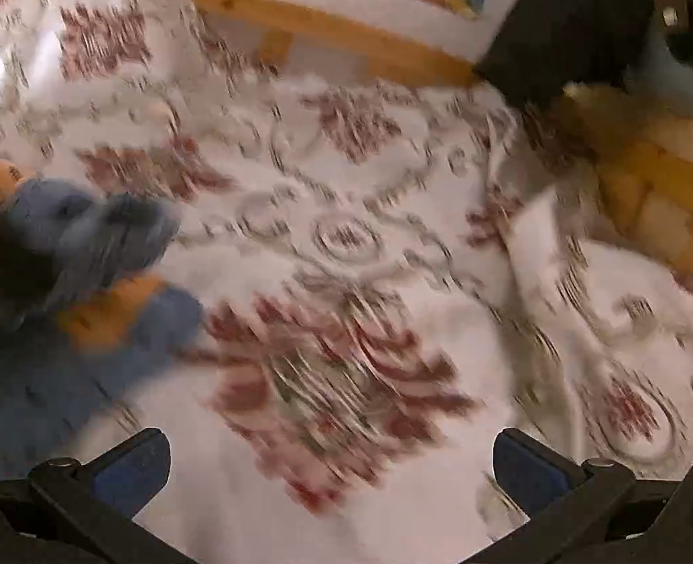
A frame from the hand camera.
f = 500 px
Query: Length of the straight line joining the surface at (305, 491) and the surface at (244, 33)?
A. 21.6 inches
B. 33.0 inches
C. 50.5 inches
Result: B
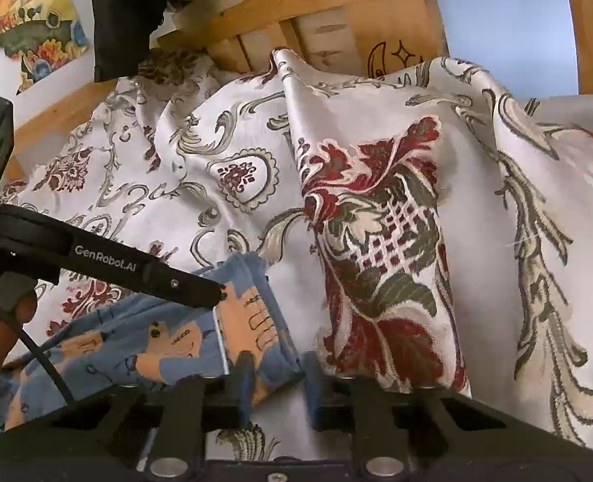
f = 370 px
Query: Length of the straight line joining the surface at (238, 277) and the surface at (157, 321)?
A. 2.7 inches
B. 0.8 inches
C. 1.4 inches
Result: A
